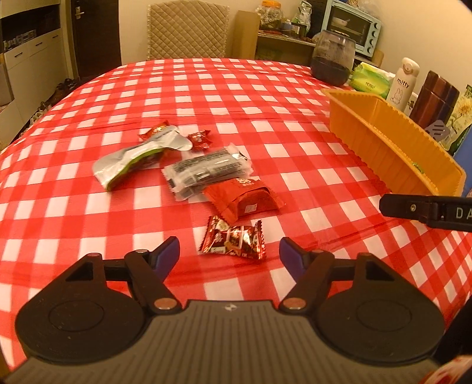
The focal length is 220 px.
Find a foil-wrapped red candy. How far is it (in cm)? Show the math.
Position in the image: (239, 240)
Edge pixels: (205, 233), (263, 240)
Size in pixels = √((263 − 205)² + (240 − 233)²) = 58 px
Real size ≈ 4.9 cm
Distance from the camera = focal length × real size ÷ size in pixels = 220 × 4.9 ÷ 58 = 18.6 cm
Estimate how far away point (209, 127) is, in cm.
30.2
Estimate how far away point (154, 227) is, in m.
0.188
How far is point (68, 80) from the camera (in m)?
2.008
